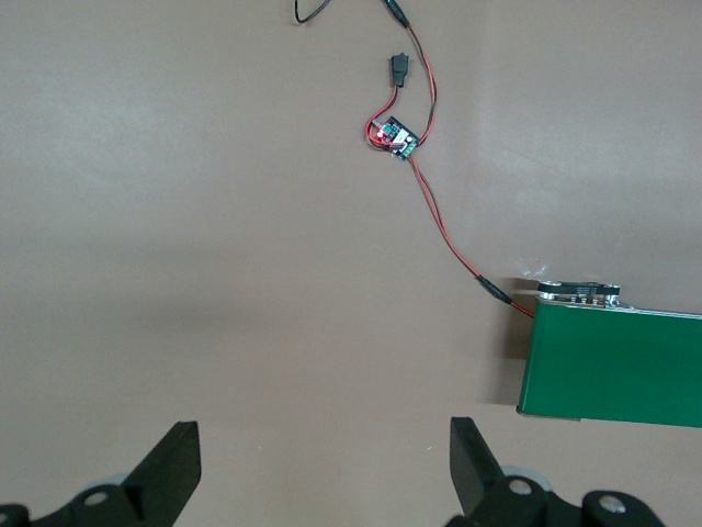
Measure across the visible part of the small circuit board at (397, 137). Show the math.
Actual size: about 4.9 cm
Edges: (384, 124), (411, 151)
Size in pixels = sqrt((411 - 384)^2 + (151 - 124)^2) = 38 px
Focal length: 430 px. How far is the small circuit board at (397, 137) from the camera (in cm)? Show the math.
Depth = focal length * actual size / size in pixels = 430 * 4.9 / 38 = 55.4 cm
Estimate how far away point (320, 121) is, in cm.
55.1
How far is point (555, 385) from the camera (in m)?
0.550
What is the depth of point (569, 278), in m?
0.595
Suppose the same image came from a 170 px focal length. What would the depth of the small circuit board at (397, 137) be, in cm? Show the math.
Depth = focal length * actual size / size in pixels = 170 * 4.9 / 38 = 21.9 cm
